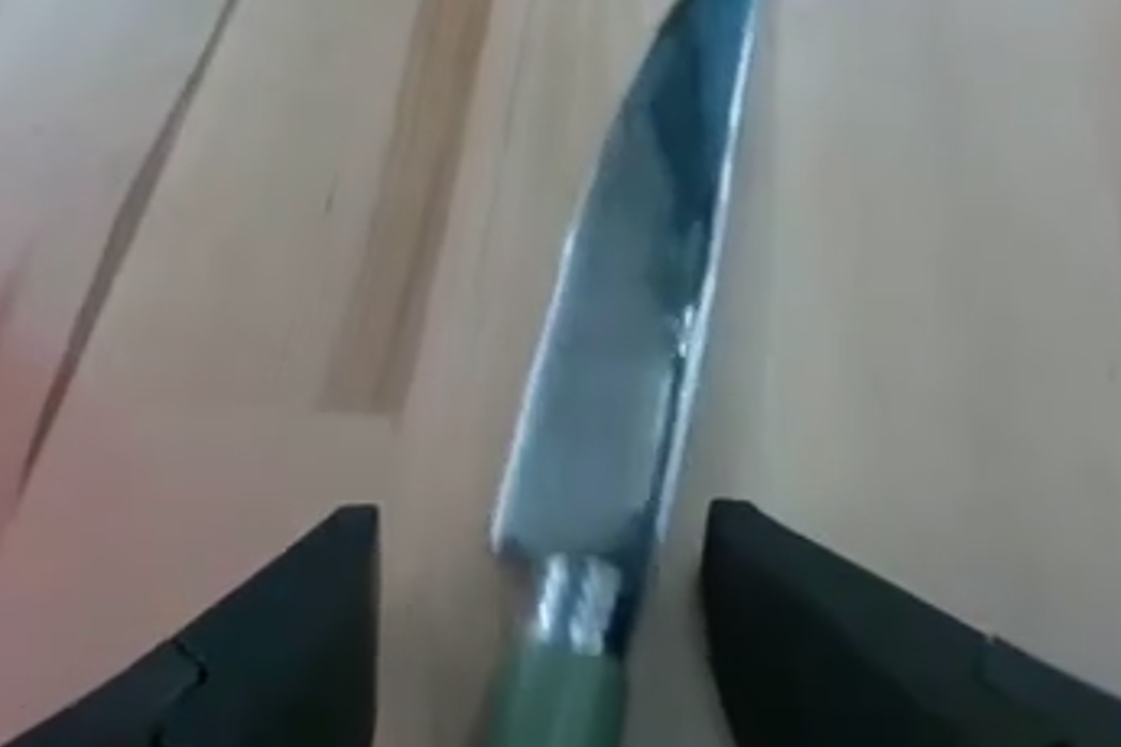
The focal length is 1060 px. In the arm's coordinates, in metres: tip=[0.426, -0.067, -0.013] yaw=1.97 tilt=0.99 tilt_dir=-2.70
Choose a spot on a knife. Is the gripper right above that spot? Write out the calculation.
Knife: at (631, 358)
Going straight down, the gripper lands at: (548, 550)
Error right in the image ≈ 0.010 m
Error up in the image ≈ 0.018 m
Image right, in the arm's axes = (cos(yaw), sin(yaw)) = (cos(1.97), sin(1.97)) = (-0.389, 0.921)
Image up, in the arm's axes = (-sin(yaw), cos(yaw)) = (-0.921, -0.389)
Move = error right · image right + error up · image up = 0.010 · (-0.389, 0.921) + 0.018 · (-0.921, -0.389) = (-0.020, 0.002) m
New position = tip + move = (0.426, -0.067) + (-0.020, 0.002) = (0.406, -0.065) m
Length of the move = √((-0.020)² + 0.002²) = 0.02010 m
Lined up (within 0.02 m)? 0.02010 ≥ 0.02, so no
